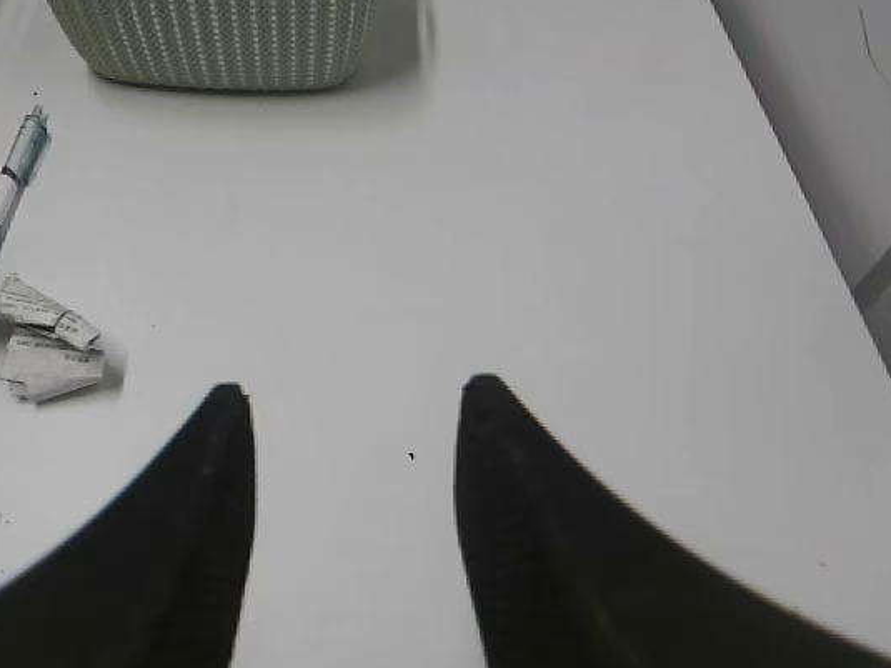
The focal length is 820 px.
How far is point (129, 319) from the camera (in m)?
0.398
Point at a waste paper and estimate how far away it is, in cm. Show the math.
Location: (32, 345)
Endpoints: (0, 370), (52, 300)
Span in pixels = √((52 - 0)² + (370 - 300)²) = 87 px
True span ≈ 3.8 cm
Distance from the camera = focal length · true span / span in pixels = 820 · 3.8 / 87 = 35.8 cm
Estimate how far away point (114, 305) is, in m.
0.403
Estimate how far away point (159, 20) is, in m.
0.453
